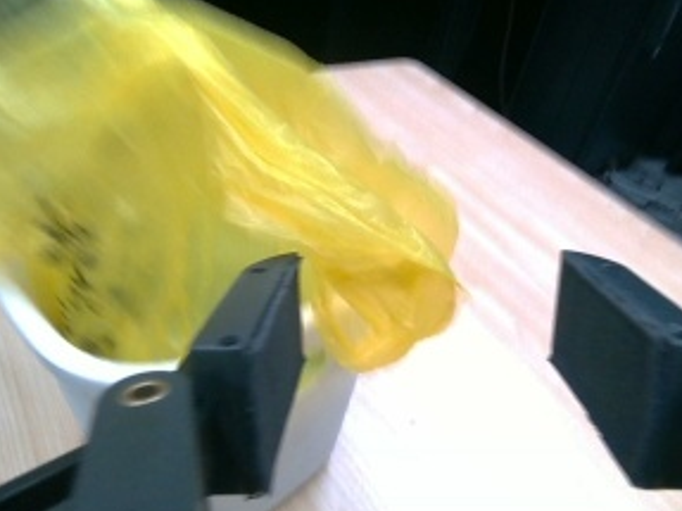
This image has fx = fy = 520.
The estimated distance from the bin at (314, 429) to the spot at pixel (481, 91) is 160.8cm.
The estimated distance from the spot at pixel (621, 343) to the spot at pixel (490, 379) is 27.4cm.
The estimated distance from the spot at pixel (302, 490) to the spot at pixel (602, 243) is 35.6cm.
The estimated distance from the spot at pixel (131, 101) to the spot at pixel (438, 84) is 60.6cm.
